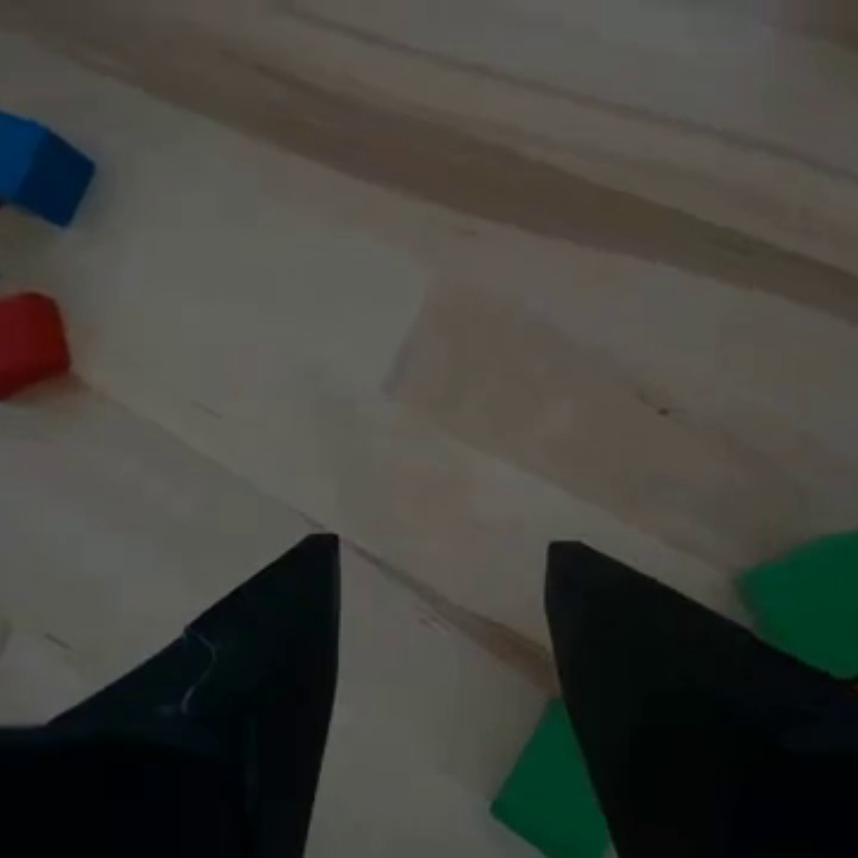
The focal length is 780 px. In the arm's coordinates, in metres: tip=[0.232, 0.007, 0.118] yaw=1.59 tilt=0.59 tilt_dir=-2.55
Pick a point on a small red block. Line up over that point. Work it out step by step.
Small red block: at (15, 325)
Where the gripper would land: (565, 550)
Offset right in the picture: about -0.197 m
Offset up in the picture: about 0.081 m
Picture right, in the arm's axes = (cos(yaw), sin(yaw)) = (cos(1.59), sin(1.59)) = (-0.019, 1.000)
Picture up, in the arm's axes = (-sin(yaw), cos(yaw)) = (-1.000, -0.019)
Move = offset right * picture right + offset up * picture up = -0.197 * (-0.019, 1.000) + 0.081 * (-1.000, -0.019) = (-0.077, -0.199) m
New position = tip + move = (0.232, 0.007) + (-0.077, -0.199) = (0.155, -0.192) m
Distance to move = sqrt((-0.077)^2 + (-0.199)^2) = 0.213 m
Already lined up (within 0.02 m)? 0.213 >= 0.02, so no
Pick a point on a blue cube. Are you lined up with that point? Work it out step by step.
Blue cube: at (29, 170)
Where the gripper would land: (565, 550)
Offset right in the picture: about -0.186 m
Offset up in the picture: about 0.137 m
Picture right, in the arm's axes = (cos(yaw), sin(yaw)) = (cos(1.59), sin(1.59)) = (-0.019, 1.000)
Picture up, in the arm's axes = (-sin(yaw), cos(yaw)) = (-1.000, -0.019)
Move = offset right * picture right + offset up * picture up = -0.186 * (-0.019, 1.000) + 0.137 * (-1.000, -0.019) = (-0.133, -0.189) m
New position = tip + move = (0.232, 0.007) + (-0.133, -0.189) = (0.099, -0.182) m
Distance to move = sqrt((-0.133)^2 + (-0.189)^2) = 0.231 m
Lined up (within 0.02 m)? 0.231 >= 0.02, so no
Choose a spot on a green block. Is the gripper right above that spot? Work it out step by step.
Green block: at (825, 599)
Where the gripper would land: (565, 550)
Offset right in the picture: about 0.065 m
Offset up in the picture: about -0.011 m
Picture right, in the arm's axes = (cos(yaw), sin(yaw)) = (cos(1.59), sin(1.59)) = (-0.019, 1.000)
Picture up, in the arm's axes = (-sin(yaw), cos(yaw)) = (-1.000, -0.019)
Move = offset right * picture right + offset up * picture up = 0.065 * (-0.019, 1.000) + (-0.011) * (-1.000, -0.019) = (0.010, 0.065) m
New position = tip + move = (0.232, 0.007) + (0.010, 0.065) = (0.242, 0.072) m
Distance to move = sqrt(0.010^2 + 0.065^2) = 0.066 m
Lined up (within 0.02 m)? 0.066 >= 0.02, so no
